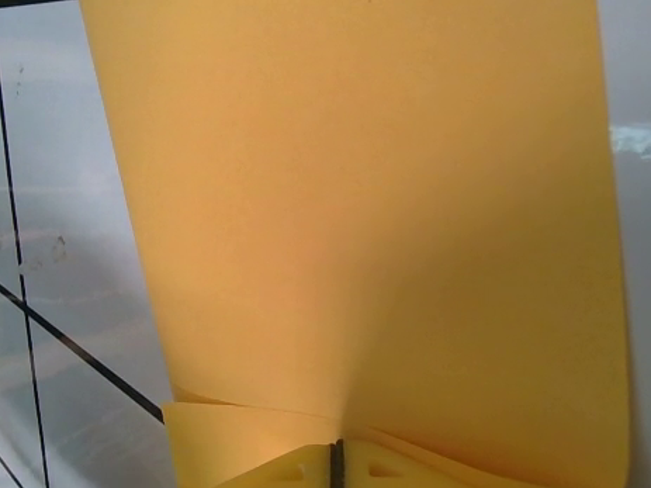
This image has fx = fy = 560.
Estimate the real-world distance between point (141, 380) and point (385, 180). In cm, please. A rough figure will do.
~10 cm
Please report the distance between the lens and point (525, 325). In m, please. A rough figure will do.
~0.07 m
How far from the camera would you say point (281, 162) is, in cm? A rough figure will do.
~9 cm
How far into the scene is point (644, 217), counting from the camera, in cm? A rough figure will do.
~6 cm
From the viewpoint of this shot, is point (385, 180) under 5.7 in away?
yes
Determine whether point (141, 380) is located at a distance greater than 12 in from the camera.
no
